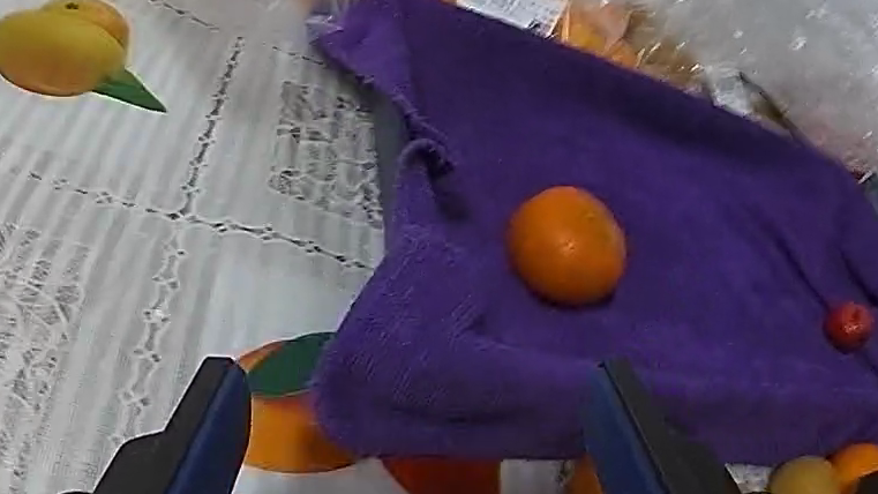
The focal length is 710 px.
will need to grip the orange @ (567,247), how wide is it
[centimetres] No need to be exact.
4 cm
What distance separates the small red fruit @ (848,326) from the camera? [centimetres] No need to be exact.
29 cm
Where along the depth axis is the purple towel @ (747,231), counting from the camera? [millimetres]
348 mm
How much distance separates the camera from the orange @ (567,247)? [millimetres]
228 mm
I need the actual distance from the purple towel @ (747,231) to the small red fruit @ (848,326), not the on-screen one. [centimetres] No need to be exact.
8 cm
